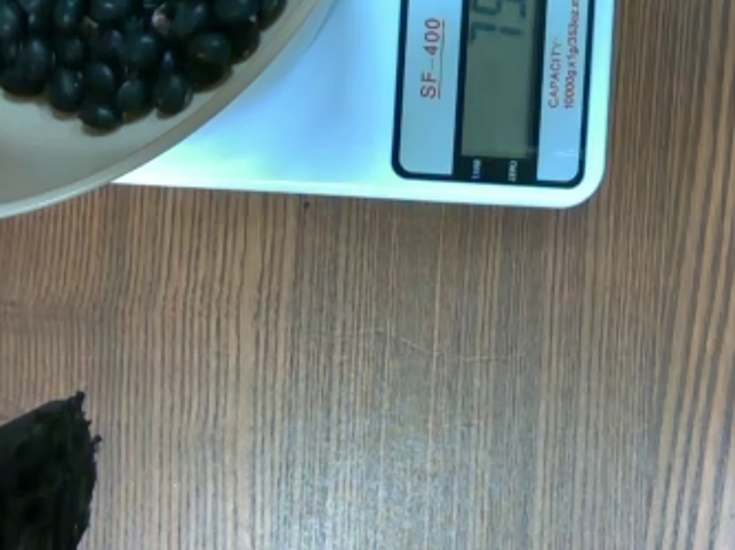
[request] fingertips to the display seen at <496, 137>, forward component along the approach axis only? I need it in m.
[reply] 0.118 m.
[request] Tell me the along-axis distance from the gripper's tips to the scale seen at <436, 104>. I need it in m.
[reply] 0.120 m.
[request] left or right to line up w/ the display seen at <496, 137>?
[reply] Right.
